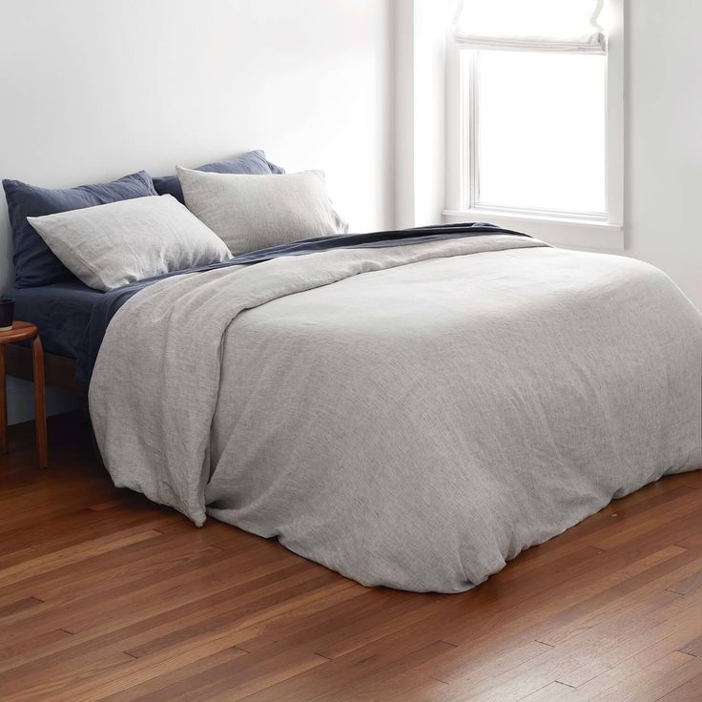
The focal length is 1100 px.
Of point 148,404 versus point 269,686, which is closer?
point 269,686

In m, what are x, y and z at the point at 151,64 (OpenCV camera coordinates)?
(-0.85, -1.21, 4.65)

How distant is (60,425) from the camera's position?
14.3 feet

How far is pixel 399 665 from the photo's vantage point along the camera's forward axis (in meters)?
2.37

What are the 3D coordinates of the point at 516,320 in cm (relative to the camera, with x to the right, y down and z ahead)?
(48, -9, 315)

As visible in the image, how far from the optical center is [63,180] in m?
4.40

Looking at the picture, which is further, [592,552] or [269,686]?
[592,552]

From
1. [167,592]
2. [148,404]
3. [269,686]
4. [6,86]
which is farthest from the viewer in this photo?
[6,86]

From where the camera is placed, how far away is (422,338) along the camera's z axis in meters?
2.93

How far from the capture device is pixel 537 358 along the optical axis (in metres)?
3.08

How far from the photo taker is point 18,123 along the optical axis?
4.24 m

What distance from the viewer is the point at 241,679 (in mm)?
2322

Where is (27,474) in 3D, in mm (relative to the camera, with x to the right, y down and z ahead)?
(-1113, 425, 3773)

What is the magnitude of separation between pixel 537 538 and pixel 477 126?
3303mm

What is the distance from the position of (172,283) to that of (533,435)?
1298 mm

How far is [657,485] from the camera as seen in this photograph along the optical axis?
11.4 ft

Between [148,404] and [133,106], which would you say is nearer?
[148,404]

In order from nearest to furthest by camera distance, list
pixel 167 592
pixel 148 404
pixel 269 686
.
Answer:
pixel 269 686, pixel 167 592, pixel 148 404

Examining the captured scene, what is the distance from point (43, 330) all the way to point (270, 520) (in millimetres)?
1298

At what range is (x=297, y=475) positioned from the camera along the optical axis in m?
2.97

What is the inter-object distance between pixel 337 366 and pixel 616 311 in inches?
40.4

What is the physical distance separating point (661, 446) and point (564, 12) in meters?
2.59

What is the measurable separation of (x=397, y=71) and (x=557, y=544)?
3.36 m
